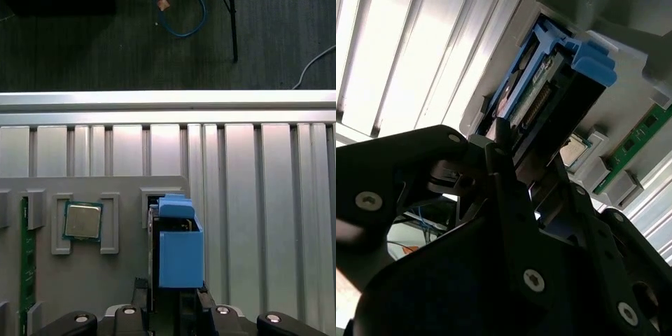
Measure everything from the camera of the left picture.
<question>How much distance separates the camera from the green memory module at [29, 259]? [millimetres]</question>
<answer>252 mm.</answer>
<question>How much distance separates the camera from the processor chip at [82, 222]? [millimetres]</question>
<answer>260 mm.</answer>
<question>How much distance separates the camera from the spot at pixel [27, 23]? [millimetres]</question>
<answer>1121 mm.</answer>
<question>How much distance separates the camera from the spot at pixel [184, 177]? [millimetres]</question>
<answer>291 mm.</answer>
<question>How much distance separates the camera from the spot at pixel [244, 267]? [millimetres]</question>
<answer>290 mm.</answer>
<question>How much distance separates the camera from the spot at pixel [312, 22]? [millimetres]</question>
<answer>1227 mm.</answer>
